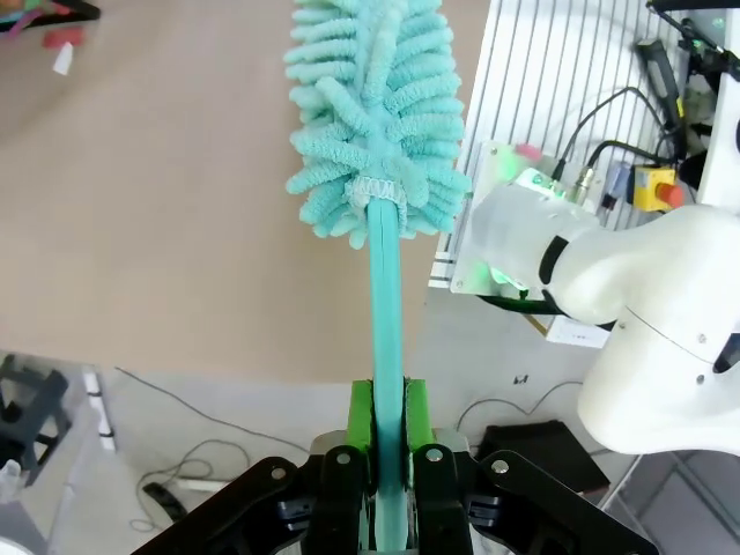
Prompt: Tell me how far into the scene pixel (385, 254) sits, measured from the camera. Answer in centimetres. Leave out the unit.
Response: 12.4

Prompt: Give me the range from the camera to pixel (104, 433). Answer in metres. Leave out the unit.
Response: 1.477

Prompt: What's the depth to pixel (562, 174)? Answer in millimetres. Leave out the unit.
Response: 570

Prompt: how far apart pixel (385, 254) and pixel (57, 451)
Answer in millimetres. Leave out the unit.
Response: 2234

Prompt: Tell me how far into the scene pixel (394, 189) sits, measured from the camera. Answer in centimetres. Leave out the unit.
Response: 12.1

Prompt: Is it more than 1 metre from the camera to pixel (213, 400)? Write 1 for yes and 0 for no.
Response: 1

